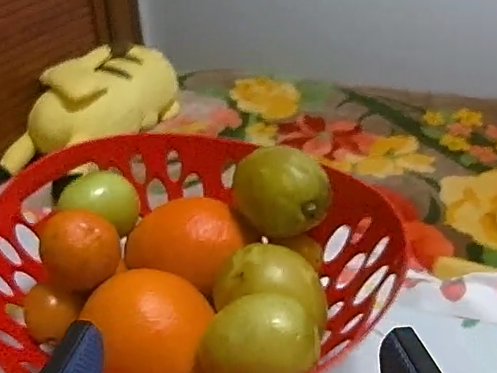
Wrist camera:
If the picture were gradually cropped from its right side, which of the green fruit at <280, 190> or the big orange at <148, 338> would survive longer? the big orange
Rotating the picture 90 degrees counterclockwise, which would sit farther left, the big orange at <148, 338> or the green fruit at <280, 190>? the green fruit
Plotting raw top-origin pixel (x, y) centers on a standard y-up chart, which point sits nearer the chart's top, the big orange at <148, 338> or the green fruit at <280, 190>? the big orange
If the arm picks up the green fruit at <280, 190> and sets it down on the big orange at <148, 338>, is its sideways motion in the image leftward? yes
